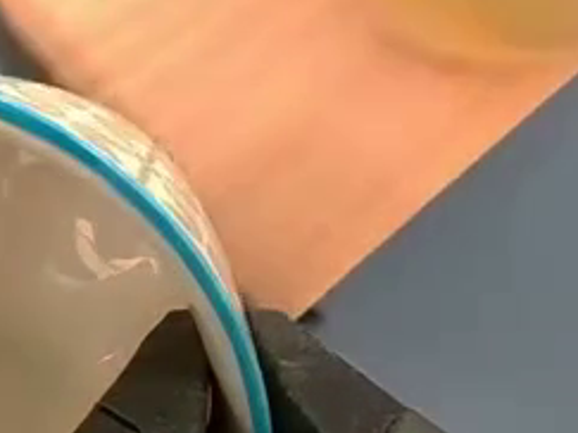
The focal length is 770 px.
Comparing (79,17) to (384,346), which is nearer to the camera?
(79,17)

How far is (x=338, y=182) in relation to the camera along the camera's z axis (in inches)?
8.99

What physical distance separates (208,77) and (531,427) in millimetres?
217

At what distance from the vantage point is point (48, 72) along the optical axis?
0.24m

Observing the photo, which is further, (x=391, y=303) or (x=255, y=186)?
(x=391, y=303)

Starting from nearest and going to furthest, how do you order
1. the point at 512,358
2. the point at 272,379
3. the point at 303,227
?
the point at 272,379, the point at 303,227, the point at 512,358

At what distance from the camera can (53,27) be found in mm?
246

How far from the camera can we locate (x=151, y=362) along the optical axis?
0.283 ft

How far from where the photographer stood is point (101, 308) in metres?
0.13

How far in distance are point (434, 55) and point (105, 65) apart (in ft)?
0.33

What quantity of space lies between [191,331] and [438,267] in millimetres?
280

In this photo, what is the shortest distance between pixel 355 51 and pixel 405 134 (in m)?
0.03

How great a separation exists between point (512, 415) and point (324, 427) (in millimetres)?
304

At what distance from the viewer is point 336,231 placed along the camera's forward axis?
0.23 meters

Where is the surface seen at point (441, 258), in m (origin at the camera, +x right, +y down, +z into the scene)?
(0.067, 0.019, 0.366)

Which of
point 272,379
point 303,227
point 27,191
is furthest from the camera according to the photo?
point 303,227

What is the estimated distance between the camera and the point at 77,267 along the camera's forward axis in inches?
5.11

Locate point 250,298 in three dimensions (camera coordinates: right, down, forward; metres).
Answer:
(-0.012, 0.024, 0.228)

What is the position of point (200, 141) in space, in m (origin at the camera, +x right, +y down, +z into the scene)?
(-0.027, -0.023, 0.235)

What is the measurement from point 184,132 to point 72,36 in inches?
2.00

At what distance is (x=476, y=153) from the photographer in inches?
8.81

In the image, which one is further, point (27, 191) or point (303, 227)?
point (303, 227)

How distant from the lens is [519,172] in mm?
366
